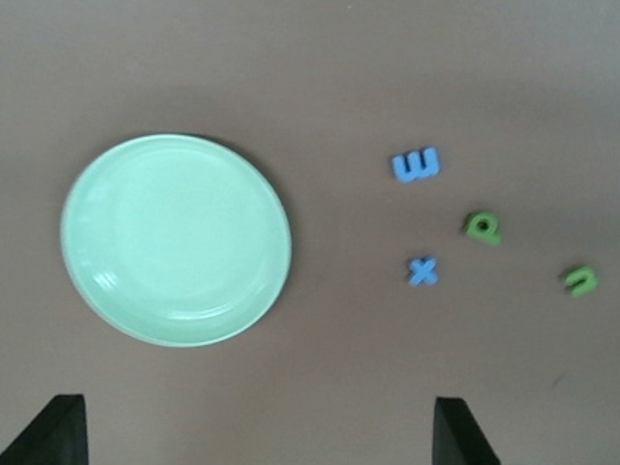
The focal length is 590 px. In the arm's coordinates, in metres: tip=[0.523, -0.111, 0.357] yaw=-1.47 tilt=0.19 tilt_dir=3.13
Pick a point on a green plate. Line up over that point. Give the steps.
Green plate: at (175, 230)
Going straight down, the gripper lands at: (292, 162)
Offset right in the picture ≈ -0.108 m
Offset up in the picture ≈ -0.060 m
Picture right, in the arm's axes = (cos(yaw), sin(yaw)) = (cos(-1.47), sin(-1.47)) = (0.101, -0.995)
Picture up, in the arm's axes = (-sin(yaw), cos(yaw)) = (0.995, 0.101)
Move = offset right × picture right + offset up × picture up = -0.108 × (0.101, -0.995) + (-0.060) × (0.995, 0.101) = (-0.071, 0.101) m
New position = tip + move = (0.523, -0.111) + (-0.071, 0.101) = (0.452, -0.010) m
Distance to move = √((-0.071)² + 0.101²) = 0.123 m
Lined up before moving (within 0.02 m)? 0.123 ≥ 0.02, so no
